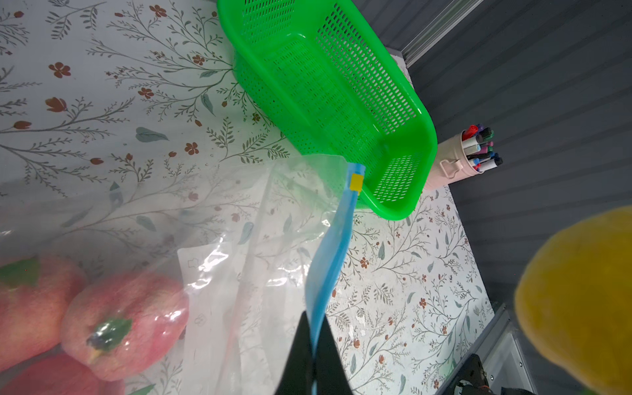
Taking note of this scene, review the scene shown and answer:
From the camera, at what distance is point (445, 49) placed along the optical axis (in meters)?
0.619

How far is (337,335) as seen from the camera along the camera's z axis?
330 mm

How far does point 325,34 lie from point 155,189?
387 millimetres

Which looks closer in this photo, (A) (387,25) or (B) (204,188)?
(B) (204,188)

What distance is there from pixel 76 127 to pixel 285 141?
242 mm

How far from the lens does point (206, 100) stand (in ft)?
1.024

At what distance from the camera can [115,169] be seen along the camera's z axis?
242mm

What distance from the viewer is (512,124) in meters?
0.532

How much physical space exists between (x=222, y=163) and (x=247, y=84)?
0.117 m

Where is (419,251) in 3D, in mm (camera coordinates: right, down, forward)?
(221, 108, 474)

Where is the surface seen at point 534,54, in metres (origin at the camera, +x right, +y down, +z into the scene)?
(0.478, -0.294, 0.485)

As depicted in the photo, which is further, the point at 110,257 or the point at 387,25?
the point at 387,25

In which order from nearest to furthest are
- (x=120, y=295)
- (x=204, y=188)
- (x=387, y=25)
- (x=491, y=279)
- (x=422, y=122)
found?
(x=120, y=295)
(x=204, y=188)
(x=422, y=122)
(x=387, y=25)
(x=491, y=279)

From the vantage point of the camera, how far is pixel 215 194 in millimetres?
288

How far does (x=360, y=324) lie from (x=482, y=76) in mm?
627

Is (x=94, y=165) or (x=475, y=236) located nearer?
(x=94, y=165)

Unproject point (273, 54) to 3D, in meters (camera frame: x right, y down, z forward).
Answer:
(-0.074, -0.233, 0.387)

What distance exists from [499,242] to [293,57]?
659 mm

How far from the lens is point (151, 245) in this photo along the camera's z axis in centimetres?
24.2

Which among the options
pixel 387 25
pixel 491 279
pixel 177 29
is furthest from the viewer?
pixel 491 279

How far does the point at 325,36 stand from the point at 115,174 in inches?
15.79

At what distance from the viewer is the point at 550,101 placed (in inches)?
18.76

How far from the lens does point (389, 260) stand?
423 mm
